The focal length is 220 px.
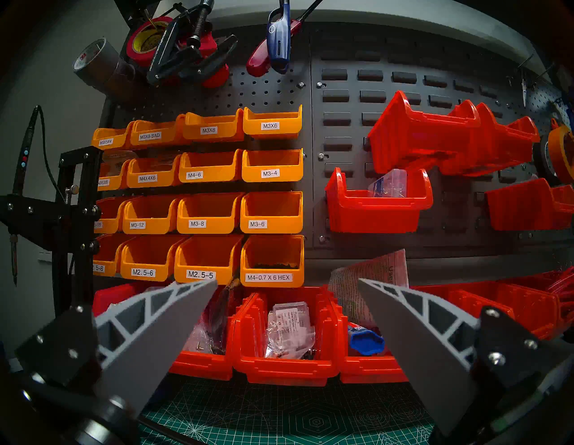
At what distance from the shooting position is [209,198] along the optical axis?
1.220 feet

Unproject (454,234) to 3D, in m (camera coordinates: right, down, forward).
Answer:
(0.311, 0.021, 0.370)

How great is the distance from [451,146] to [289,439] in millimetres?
403

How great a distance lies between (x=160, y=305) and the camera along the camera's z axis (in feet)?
0.26

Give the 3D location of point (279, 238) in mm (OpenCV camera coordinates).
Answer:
(-11, 26, 370)

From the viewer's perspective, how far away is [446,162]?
1.124ft

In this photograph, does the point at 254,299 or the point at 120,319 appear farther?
the point at 254,299

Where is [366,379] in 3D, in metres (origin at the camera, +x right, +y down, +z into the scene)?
(0.080, 0.156, 0.198)

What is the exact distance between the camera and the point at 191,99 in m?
0.43

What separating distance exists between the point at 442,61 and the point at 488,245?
0.41 m

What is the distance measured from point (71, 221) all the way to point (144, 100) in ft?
1.10

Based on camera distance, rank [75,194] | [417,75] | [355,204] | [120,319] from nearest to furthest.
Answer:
[120,319]
[355,204]
[75,194]
[417,75]

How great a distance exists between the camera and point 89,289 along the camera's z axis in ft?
0.88

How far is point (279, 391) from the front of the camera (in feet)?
1.00

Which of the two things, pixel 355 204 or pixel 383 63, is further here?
pixel 383 63

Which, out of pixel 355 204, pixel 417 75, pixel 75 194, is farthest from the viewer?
pixel 417 75

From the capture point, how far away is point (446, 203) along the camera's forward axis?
1.229ft

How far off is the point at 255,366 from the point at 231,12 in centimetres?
66.6

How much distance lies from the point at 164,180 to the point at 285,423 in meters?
0.38

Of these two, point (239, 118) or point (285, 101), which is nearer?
point (239, 118)

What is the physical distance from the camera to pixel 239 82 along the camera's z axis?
42.1 centimetres

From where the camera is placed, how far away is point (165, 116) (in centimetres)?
42.9

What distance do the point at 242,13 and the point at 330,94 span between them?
0.29 meters
